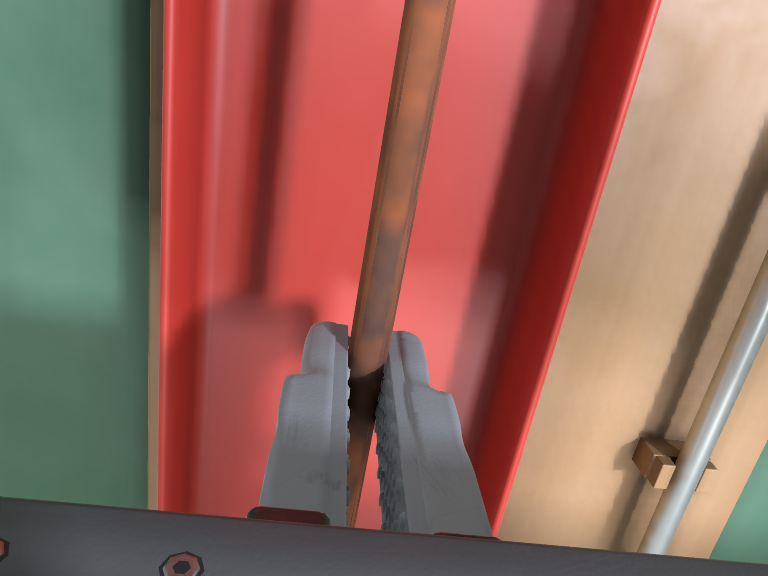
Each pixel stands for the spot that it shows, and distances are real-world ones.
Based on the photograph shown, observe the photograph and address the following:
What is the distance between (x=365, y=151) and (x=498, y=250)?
58 millimetres

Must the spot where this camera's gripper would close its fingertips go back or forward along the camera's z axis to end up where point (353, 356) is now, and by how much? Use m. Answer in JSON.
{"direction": "back", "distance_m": 0.021}

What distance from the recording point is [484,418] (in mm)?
232

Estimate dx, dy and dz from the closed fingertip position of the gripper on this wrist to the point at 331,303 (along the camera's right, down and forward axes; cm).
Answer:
(-1.3, -1.4, 4.8)

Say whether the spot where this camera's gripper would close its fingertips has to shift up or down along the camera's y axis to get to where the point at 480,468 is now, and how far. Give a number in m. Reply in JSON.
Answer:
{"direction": "down", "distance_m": 0.052}

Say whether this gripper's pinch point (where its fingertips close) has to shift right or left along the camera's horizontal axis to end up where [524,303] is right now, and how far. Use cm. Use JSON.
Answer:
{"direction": "right", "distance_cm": 5.6}

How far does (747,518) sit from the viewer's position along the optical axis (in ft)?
0.928

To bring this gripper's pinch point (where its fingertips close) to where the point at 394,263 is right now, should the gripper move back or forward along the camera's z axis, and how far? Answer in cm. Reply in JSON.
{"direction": "back", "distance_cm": 3.1}

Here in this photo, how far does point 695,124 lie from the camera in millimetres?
198

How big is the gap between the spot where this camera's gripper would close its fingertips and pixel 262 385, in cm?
7.4

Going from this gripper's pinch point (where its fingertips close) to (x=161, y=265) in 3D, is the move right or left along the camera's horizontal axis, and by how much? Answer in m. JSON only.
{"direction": "left", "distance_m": 0.056}

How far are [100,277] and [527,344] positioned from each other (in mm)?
156

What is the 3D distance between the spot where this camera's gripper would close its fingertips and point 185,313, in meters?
0.066

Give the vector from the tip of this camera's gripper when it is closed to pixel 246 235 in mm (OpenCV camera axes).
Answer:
(-40, -37, 36)

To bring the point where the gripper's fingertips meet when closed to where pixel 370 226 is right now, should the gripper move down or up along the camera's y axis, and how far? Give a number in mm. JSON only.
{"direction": "up", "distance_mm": 33}

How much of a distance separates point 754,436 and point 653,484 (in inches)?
2.17

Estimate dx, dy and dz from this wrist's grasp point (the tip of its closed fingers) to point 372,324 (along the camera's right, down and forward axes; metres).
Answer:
(0.004, -0.011, -0.026)

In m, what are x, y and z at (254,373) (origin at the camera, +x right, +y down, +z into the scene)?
(-0.049, 0.032, 0.221)

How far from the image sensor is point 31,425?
0.239 meters

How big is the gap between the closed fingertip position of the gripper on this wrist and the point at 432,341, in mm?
61
